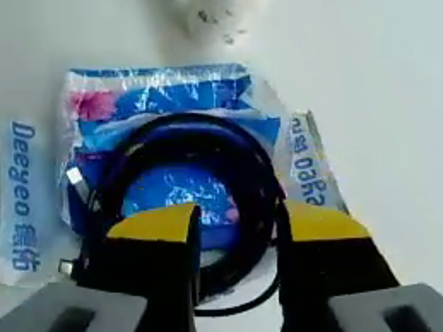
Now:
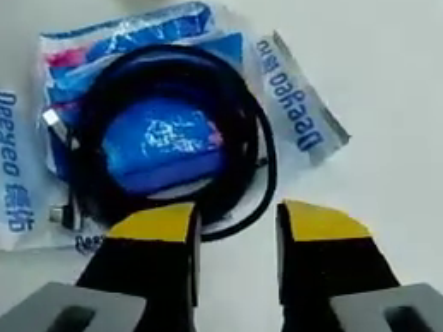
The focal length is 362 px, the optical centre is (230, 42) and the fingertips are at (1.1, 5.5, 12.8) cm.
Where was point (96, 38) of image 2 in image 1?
[128, 85]
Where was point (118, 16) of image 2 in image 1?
[155, 63]
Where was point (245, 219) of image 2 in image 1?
[253, 301]
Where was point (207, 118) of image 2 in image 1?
[228, 193]
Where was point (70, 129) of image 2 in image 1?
[93, 190]
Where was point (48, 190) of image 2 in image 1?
[58, 236]
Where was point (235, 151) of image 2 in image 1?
[249, 228]
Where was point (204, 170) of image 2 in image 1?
[217, 242]
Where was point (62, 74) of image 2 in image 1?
[90, 128]
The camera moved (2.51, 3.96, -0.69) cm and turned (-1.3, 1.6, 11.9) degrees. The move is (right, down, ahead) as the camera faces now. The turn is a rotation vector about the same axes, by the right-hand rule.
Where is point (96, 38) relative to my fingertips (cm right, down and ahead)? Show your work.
Same point in image 1: (128, 85)
Lens distortion: small
Without the rotation = (128, 85) rotated by (1.3, -1.6, -11.9) degrees = (128, 98)
Shift in y = 98 - 38 = 60 px
Pixels from centre = 98 - 42 = 56 px
Depth = (focal length · move down - pixels from centre · move ahead) / shift = (362 · 3.96 - 56 · (-0.69)) / 60 = (1433.52 - (-38.64)) / 60 = 1472.16 / 60 = 24.5 cm
Right of the camera ≈ -9.5 cm
Down from the camera ≈ -0.3 cm
Offset = (right, down, depth) - fingertips = (-9.5, -0.3, 24.5) - (1.1, 5.5, 12.8) = (-10.6, -5.8, 11.7) cm
Between the fingers? no
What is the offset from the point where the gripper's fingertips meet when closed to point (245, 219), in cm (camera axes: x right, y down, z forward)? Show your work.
Same point in image 1: (253, 301)
Lens distortion: too large to triangulate
Depth ≈ 16.0 cm
Right of the camera ≈ 0.7 cm
Down from the camera ≈ 8.6 cm
Offset = (right, down, depth) - fingertips = (0.7, 8.6, 16.0) - (1.1, 5.5, 12.8) = (-0.4, 3.1, 3.2) cm
Between the fingers? no
